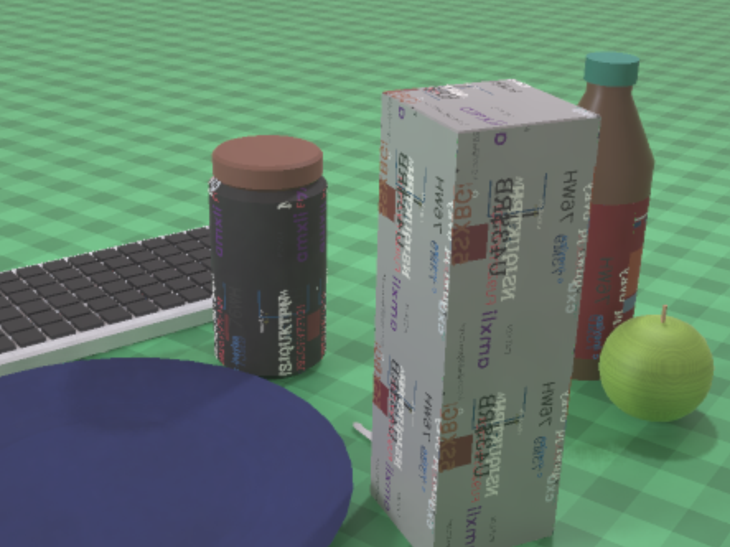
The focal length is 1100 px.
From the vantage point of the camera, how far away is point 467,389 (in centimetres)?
47.1

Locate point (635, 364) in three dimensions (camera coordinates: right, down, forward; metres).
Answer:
(0.148, 0.050, 0.603)

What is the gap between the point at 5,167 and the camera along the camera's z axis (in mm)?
1022

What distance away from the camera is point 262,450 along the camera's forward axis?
22.77 inches

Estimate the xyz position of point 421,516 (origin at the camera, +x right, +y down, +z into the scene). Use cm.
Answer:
(2.6, 11.2, 50.5)

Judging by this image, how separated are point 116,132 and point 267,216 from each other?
56.4 centimetres

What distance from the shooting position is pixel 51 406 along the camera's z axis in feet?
2.014

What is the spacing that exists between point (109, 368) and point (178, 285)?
0.375ft

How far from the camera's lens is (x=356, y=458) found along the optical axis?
588mm

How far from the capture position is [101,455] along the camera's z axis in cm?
57.9

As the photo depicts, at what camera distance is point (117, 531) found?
1.705 ft

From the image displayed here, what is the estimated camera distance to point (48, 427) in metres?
0.602

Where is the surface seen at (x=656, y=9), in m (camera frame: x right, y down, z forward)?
(0.493, -0.447, 1.866)

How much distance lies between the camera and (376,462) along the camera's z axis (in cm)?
54.4
